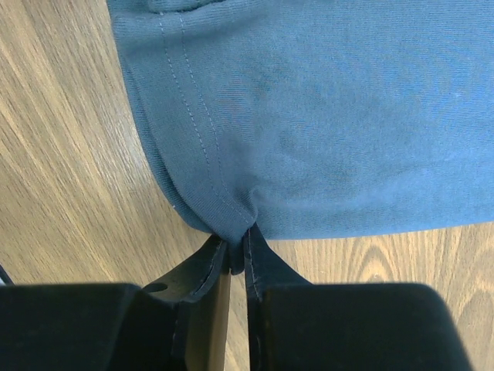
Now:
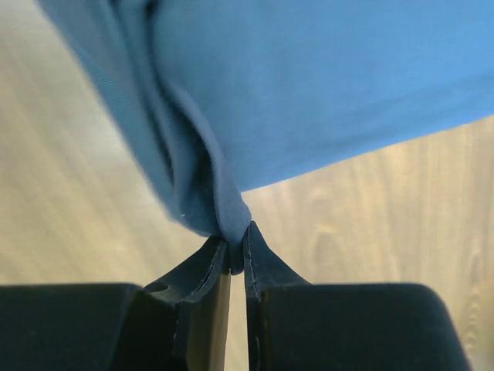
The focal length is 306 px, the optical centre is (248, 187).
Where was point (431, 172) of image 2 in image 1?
out of view
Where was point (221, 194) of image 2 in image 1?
moved
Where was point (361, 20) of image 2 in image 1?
out of view
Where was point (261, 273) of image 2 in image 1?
on the gripper
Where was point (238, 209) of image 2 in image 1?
moved
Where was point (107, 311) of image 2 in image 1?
on the gripper
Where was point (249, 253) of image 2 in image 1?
on the gripper
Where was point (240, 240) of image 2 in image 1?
on the gripper
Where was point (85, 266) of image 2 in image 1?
hidden
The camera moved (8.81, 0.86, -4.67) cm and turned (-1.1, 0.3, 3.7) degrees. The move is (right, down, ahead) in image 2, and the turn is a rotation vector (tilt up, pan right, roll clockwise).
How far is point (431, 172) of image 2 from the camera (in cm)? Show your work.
Same point in image 1: out of view, so can't triangulate
Depth ≈ 22.9 cm
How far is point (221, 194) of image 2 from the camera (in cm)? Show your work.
Same point in image 1: it moved, so can't triangulate
Depth ≈ 13.9 cm
